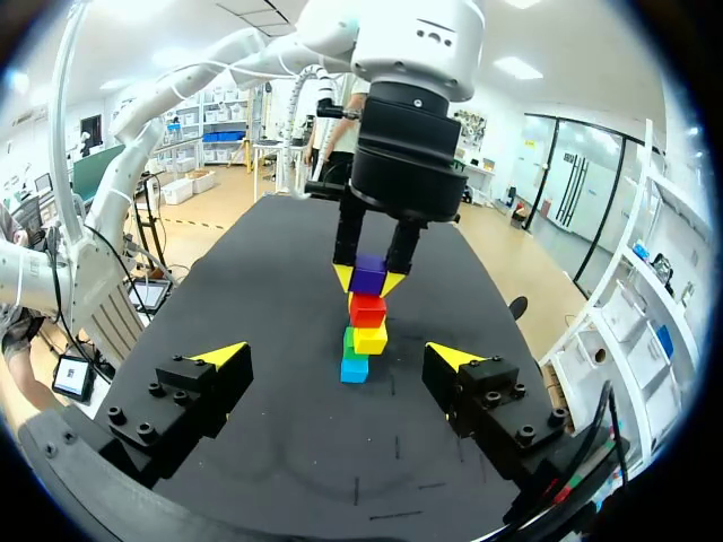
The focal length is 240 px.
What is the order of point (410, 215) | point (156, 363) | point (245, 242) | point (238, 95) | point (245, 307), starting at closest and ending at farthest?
point (410, 215)
point (156, 363)
point (245, 307)
point (245, 242)
point (238, 95)

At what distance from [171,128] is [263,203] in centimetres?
311.6

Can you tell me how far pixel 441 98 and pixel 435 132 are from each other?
0.098 ft

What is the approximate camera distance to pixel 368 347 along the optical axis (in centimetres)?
24.5

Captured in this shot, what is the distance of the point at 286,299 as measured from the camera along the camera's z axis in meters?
0.386

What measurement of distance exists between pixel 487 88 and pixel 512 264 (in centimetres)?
372.8

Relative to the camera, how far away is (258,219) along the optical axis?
0.612 metres

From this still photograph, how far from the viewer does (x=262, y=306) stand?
1.196 feet

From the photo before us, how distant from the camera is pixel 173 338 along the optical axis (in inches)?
10.79

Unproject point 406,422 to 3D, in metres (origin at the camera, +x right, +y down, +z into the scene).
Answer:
(0.072, 0.194, 0.236)

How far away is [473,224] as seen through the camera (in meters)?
3.070

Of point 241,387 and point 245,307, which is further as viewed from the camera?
point 245,307

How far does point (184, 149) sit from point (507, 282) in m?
5.115

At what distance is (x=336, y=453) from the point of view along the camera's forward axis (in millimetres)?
197

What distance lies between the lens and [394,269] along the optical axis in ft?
0.736

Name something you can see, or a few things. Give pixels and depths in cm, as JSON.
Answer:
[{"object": "purple cube", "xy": [369, 274], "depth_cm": 22.9}]

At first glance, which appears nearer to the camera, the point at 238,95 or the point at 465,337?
the point at 465,337

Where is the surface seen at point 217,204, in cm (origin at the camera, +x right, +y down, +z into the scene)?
(-151.5, -68.4, 246.5)
